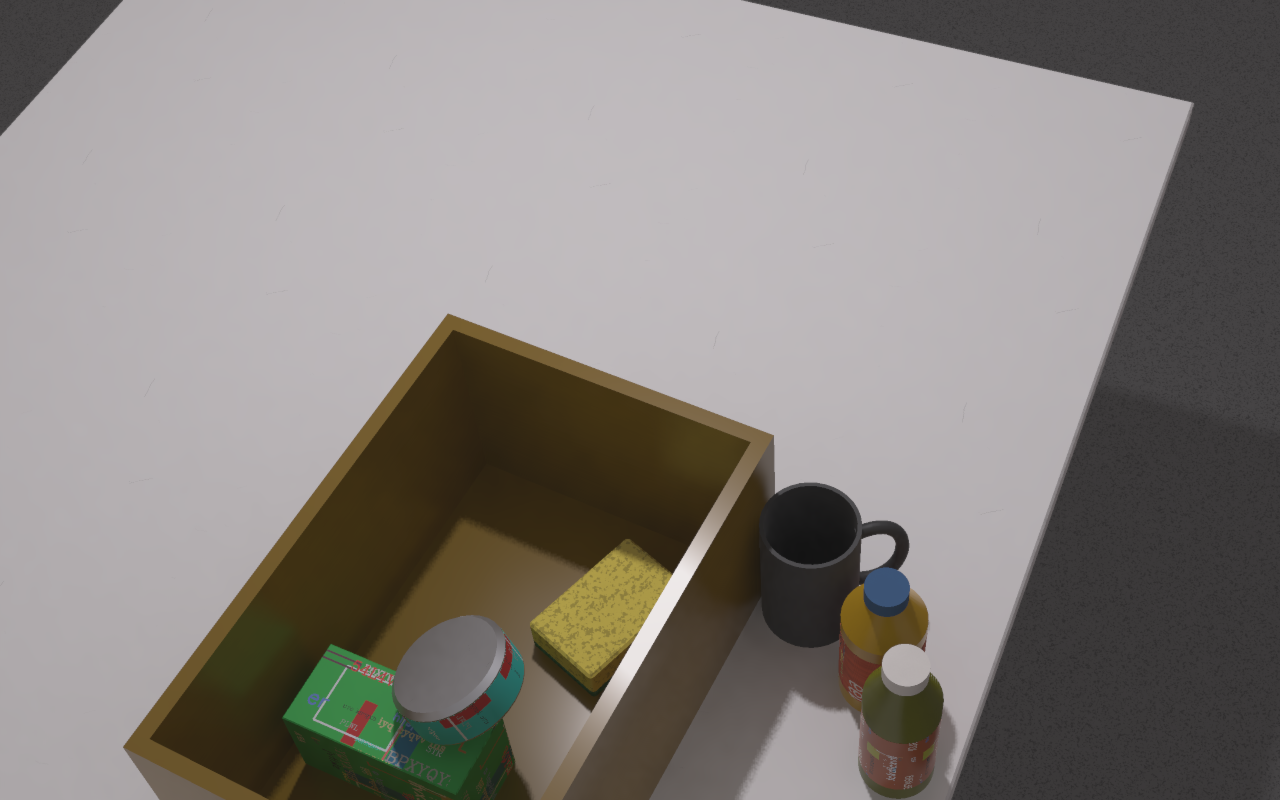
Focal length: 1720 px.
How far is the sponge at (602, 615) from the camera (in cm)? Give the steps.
Actual span ≈ 10.5 cm
Opposite edges: (558, 665), (653, 559)
Apparent span = √((653 - 558)² + (665 - 559)²) = 142 px
Depth = focal length · actual span / apparent span = 1720 · 10.5 / 142 = 127.2 cm
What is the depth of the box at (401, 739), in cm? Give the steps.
Actual span ≈ 15.2 cm
Opposite edges: (298, 694), (502, 784)
Apparent span = √((502 - 298)² + (784 - 694)²) = 223 px
Depth = focal length · actual span / apparent span = 1720 · 15.2 / 223 = 117.2 cm
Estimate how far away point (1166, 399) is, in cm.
214.0
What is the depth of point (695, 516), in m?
1.269
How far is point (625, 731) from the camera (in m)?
1.080
